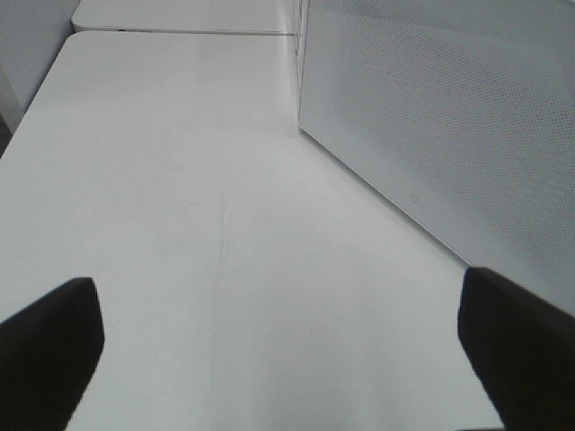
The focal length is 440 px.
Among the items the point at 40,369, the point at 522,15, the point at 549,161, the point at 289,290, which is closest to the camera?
the point at 40,369

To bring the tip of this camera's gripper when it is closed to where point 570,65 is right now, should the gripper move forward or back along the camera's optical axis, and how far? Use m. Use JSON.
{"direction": "forward", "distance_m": 0.153}

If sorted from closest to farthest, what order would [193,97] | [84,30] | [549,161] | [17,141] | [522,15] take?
[522,15] → [549,161] → [17,141] → [193,97] → [84,30]

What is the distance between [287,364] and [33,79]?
491 millimetres

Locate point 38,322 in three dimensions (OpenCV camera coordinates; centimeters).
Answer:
(-5.1, 2.6, 9.2)

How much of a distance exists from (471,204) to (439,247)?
0.232ft

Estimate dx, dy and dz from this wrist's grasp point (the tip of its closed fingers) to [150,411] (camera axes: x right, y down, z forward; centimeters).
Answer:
(-10.0, 12.8, 20.9)

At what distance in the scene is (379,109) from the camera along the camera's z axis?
0.423 metres

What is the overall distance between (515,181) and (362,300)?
0.521 ft

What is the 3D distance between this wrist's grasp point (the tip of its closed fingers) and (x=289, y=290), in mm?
286

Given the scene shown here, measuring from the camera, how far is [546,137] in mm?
305

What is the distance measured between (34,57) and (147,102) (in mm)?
161

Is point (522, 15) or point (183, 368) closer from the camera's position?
point (522, 15)

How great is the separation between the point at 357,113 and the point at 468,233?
0.157 metres

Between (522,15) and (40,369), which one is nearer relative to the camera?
(40,369)

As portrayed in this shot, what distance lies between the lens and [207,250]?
42.8cm

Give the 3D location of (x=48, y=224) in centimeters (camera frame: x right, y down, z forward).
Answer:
(-23.4, 2.9, 44.2)

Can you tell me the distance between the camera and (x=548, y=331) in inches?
3.42

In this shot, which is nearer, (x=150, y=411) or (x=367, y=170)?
(x=150, y=411)

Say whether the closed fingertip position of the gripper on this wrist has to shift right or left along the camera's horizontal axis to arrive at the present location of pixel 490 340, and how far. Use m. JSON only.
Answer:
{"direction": "right", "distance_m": 0.049}

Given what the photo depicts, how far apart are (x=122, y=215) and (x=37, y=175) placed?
11.8 cm

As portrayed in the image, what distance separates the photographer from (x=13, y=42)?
0.534 m

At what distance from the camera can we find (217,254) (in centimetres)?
42.5

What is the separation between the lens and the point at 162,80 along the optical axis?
2.014 feet

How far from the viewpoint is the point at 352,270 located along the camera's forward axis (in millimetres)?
417

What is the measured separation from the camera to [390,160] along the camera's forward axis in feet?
1.451

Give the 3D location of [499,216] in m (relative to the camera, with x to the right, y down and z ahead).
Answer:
(0.174, 0.017, 0.365)
